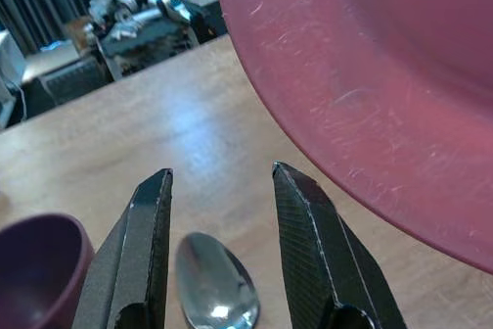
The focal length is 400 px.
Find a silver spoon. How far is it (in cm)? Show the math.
Position in the image: (214, 295)
Endpoints: (178, 297), (258, 297)
Span in the image = 258 − 178 = 80 px
Real span ≈ 4.4 cm
Distance = focal length × real span ÷ span in the image = 400 × 4.4 ÷ 80 = 22.0 cm
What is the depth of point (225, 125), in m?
0.386
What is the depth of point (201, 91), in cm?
47.5
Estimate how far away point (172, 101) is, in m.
0.480
